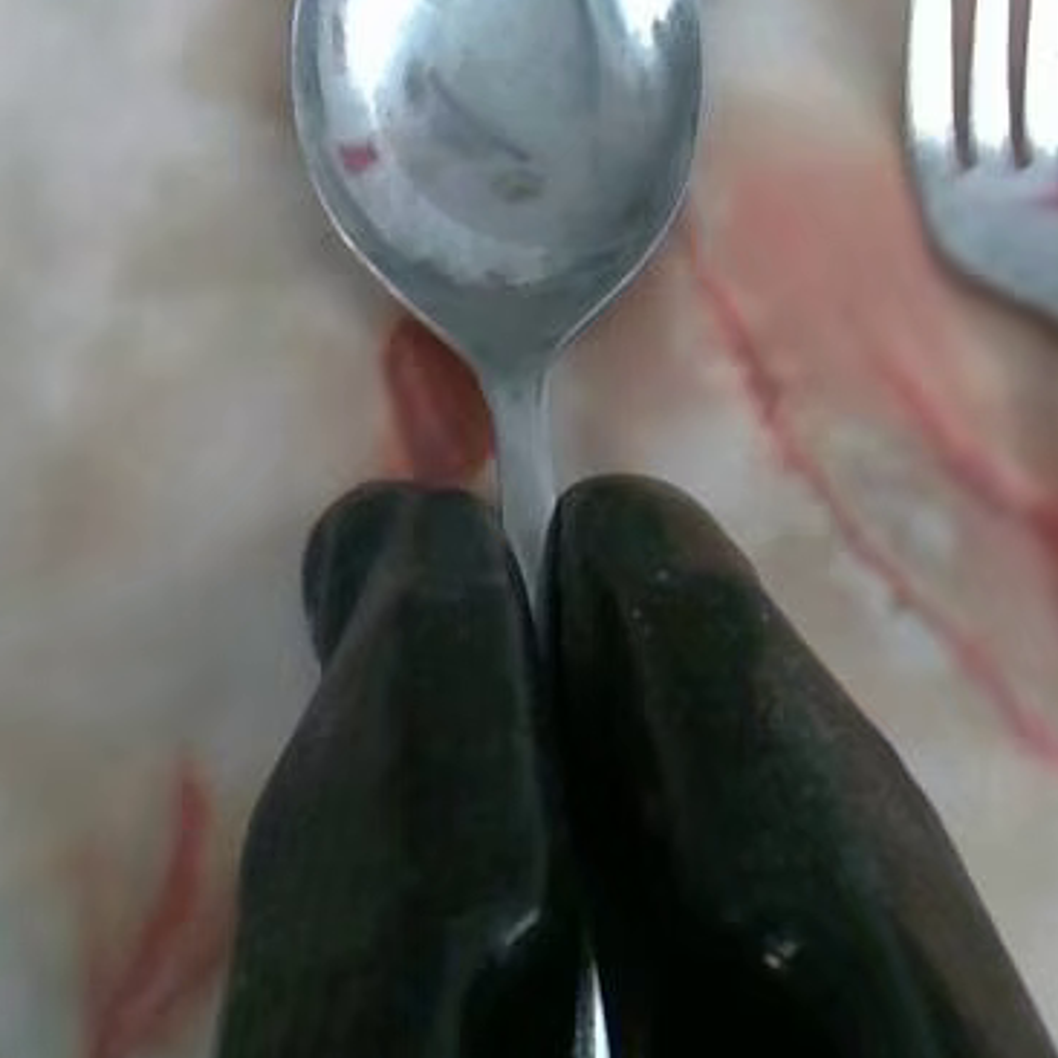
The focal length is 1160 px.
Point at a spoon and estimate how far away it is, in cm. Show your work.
Location: (498, 44)
Edges: (328, 216), (672, 216)
Span in pixels = 672 - 328 = 344 px
Physical span ~ 3.3 cm
Depth = focal length * physical span / span in pixels = 1160 * 3.3 / 344 = 11.1 cm
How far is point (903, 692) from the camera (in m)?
0.11
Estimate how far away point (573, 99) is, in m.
0.11
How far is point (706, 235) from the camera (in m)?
0.12
